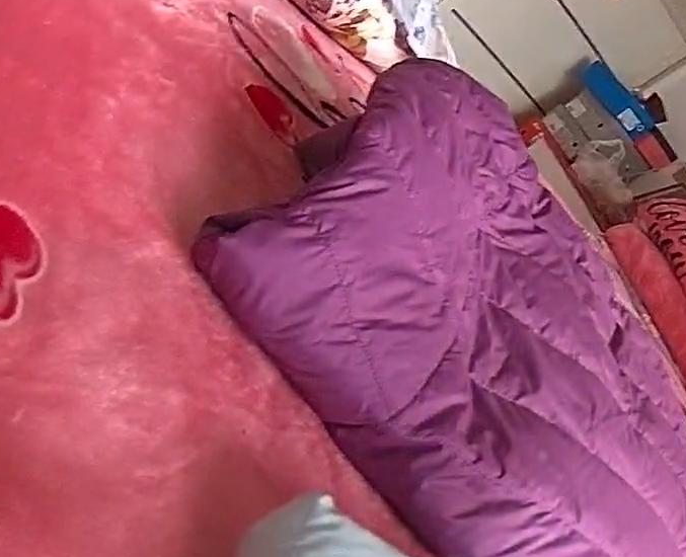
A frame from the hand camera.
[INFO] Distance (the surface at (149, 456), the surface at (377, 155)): 15.5cm.
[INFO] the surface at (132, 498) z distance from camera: 20.5cm.
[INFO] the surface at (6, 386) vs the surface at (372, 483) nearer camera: The surface at (6, 386).
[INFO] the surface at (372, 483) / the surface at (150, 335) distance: 11.3cm.
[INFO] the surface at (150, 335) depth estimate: 25.6cm.
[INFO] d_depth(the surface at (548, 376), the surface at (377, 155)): 5.1cm.
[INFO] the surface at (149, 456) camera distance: 22.1cm.
